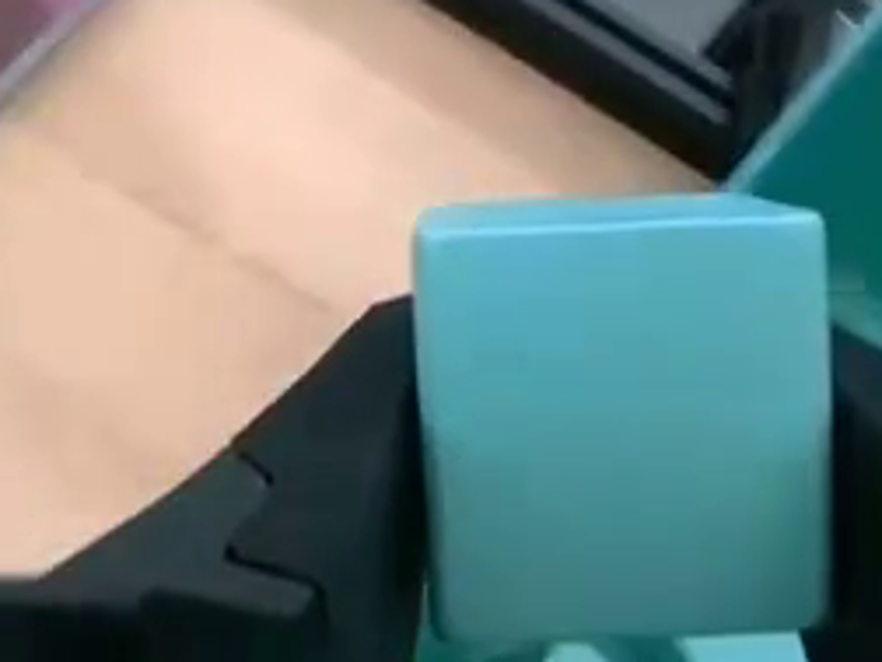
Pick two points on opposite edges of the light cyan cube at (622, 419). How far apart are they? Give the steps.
Physical size ≈ 2.9 cm
Edge pixels: (423, 430), (828, 408)
Size in pixels = √((828 − 423)² + (430 − 408)²) = 406 px
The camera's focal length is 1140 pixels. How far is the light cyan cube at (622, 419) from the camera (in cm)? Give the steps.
Depth = focal length × physical size ÷ size in pixels = 1140 × 2.9 ÷ 406 = 8.1 cm
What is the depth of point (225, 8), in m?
0.293
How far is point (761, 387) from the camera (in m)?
0.080
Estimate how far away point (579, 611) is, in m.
0.080
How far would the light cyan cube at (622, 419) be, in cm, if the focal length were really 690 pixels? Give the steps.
Depth = focal length × physical size ÷ size in pixels = 690 × 2.9 ÷ 406 = 4.9 cm
